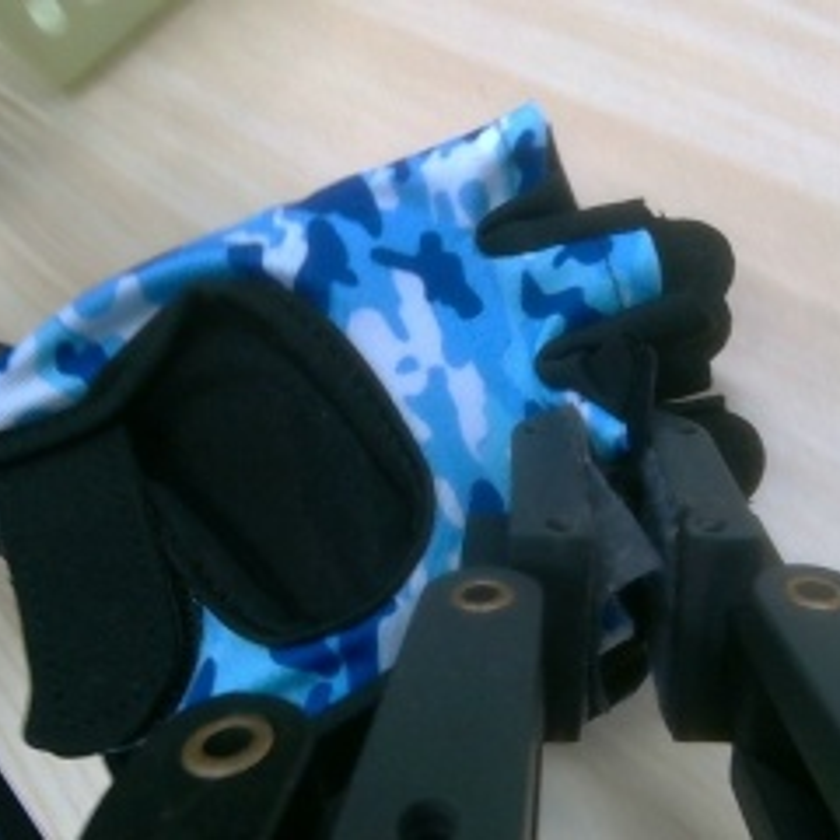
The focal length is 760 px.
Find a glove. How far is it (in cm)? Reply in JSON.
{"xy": [236, 432], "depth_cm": 9.2}
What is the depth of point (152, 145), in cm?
21.8
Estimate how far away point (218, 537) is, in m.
0.091
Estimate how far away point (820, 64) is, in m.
0.176
